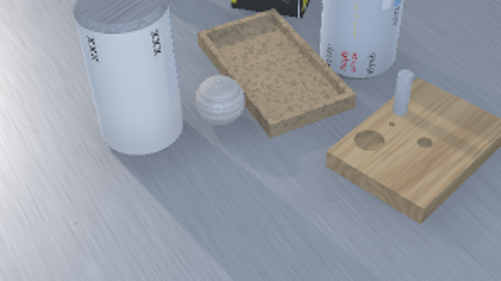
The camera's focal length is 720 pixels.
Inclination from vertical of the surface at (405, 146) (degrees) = 90
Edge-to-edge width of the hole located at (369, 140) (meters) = 0.02
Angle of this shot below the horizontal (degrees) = 43
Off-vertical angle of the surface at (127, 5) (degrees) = 90
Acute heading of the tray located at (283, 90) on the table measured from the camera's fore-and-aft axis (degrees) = 25
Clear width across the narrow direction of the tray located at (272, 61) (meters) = 0.07
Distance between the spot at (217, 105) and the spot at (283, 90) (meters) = 0.07
